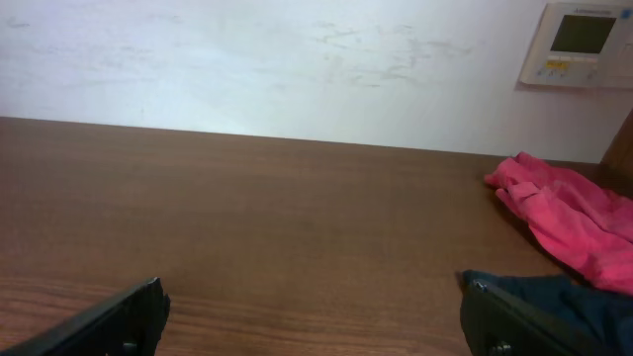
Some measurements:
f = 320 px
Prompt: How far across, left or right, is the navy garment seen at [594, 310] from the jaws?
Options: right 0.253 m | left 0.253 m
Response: right 0.253 m

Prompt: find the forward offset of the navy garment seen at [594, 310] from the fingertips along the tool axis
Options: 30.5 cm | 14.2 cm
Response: 14.2 cm

